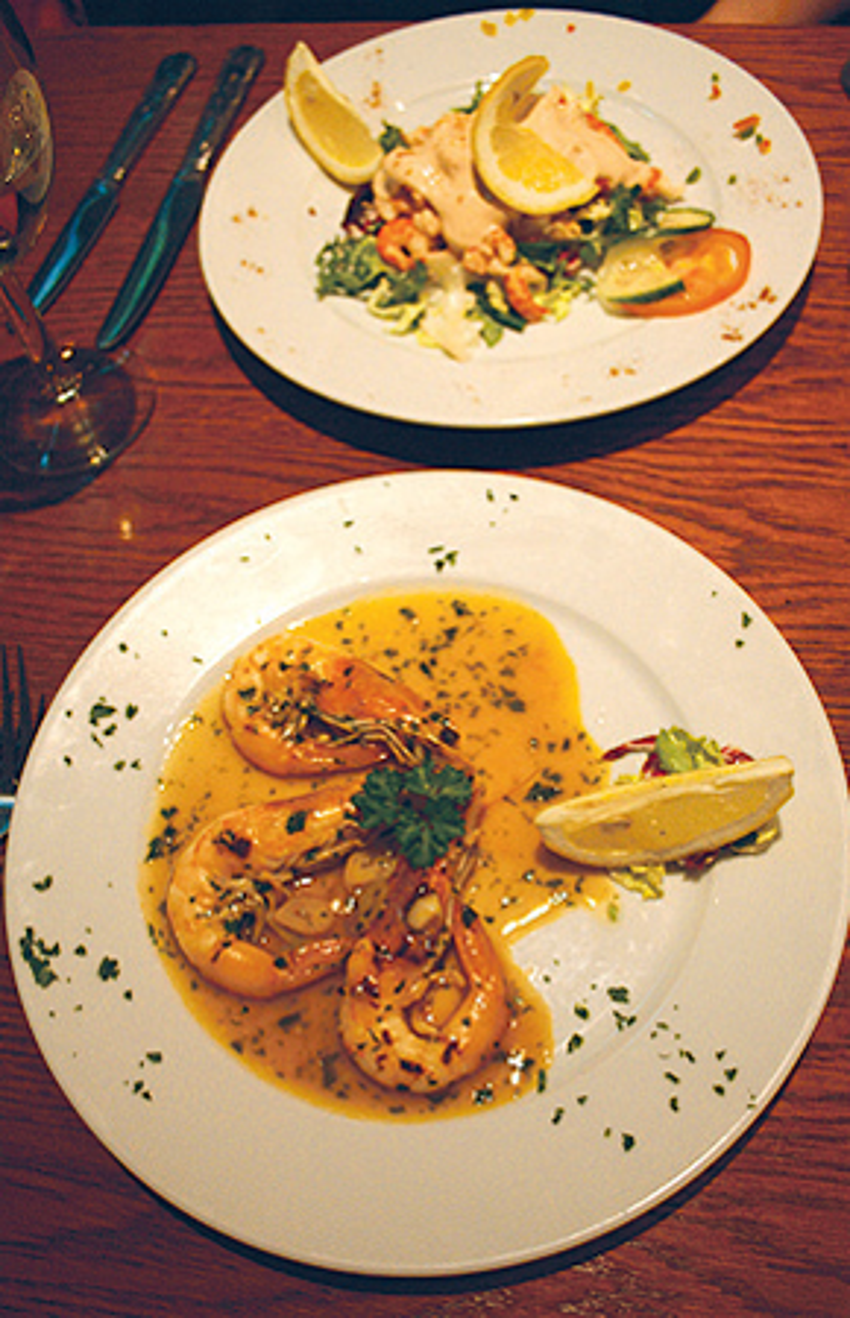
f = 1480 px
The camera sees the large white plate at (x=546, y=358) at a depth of 58.1 cm.
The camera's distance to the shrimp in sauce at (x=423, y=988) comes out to 46.7 cm.
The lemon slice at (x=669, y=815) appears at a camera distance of 45.9 cm.
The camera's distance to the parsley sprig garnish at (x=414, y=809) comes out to 47.5 cm.
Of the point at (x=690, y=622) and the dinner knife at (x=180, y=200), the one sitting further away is the dinner knife at (x=180, y=200).
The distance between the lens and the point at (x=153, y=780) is 51.0 cm.
